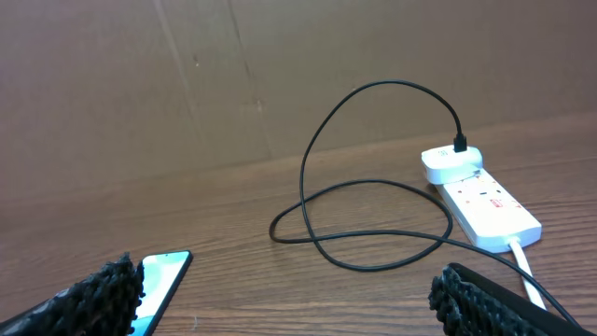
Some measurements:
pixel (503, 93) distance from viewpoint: 0.543 m
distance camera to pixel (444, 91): 0.555 m
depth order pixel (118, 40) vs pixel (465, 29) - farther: pixel (118, 40)
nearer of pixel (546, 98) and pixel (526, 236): pixel (526, 236)
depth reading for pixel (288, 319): 0.292 m
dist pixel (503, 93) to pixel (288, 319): 0.536 m
